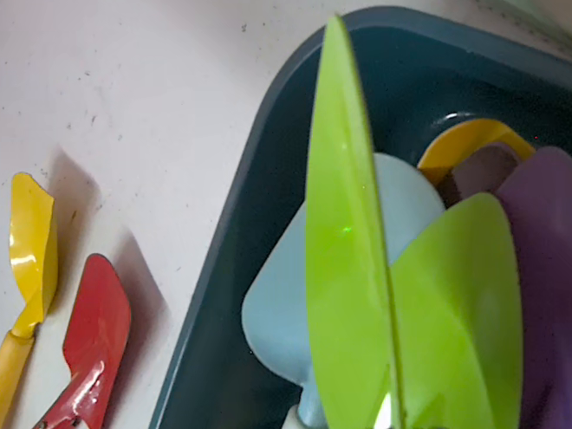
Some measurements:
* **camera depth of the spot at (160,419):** 23.0 cm
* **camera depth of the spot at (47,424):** 40.8 cm
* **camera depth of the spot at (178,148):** 35.3 cm
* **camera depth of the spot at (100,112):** 42.4 cm
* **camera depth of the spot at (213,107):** 33.3 cm
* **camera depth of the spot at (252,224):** 21.2 cm
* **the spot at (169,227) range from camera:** 35.5 cm
